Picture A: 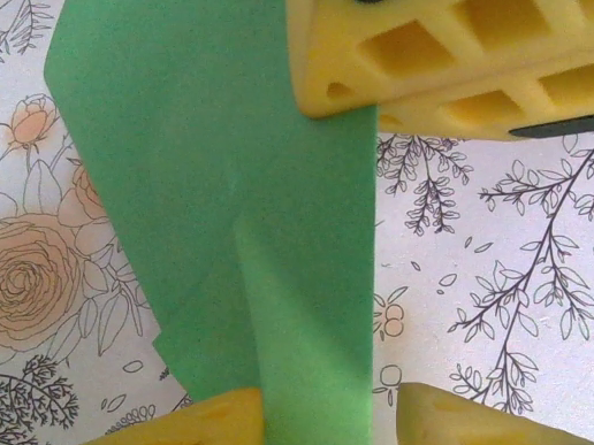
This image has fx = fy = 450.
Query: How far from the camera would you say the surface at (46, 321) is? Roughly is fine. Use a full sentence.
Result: The surface at (46, 321) appears at a camera distance of 13 cm.
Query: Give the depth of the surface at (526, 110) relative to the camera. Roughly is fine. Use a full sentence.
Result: The surface at (526, 110) is at a depth of 6 cm.
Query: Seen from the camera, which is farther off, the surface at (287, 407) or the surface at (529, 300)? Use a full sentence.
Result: Seen from the camera, of the surface at (287, 407) and the surface at (529, 300) the further one is the surface at (529, 300).
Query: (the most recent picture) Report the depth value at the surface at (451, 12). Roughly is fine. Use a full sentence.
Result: The camera is separated from the surface at (451, 12) by 5 cm.
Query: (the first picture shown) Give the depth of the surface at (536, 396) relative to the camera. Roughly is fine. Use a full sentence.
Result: Measured from the camera, the surface at (536, 396) is 11 cm away.
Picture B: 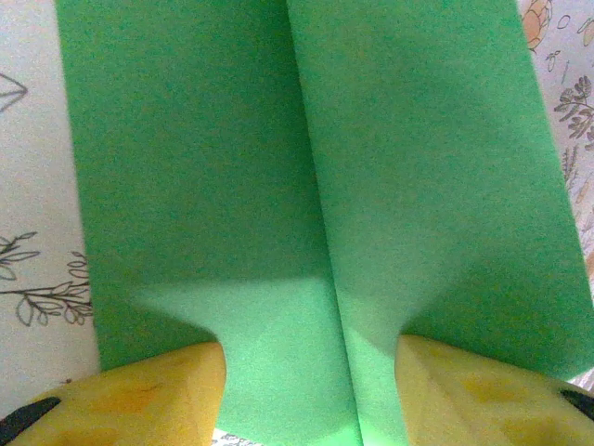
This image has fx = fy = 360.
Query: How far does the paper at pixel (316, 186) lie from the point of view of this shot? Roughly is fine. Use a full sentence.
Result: The photo places the paper at pixel (316, 186) at a depth of 9 cm.
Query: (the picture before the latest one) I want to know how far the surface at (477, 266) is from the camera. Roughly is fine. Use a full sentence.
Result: The depth of the surface at (477, 266) is 12 cm.
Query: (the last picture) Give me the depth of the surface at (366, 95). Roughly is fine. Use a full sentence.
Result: The photo places the surface at (366, 95) at a depth of 8 cm.
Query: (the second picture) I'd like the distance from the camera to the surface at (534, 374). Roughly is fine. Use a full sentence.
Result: The camera is separated from the surface at (534, 374) by 7 cm.
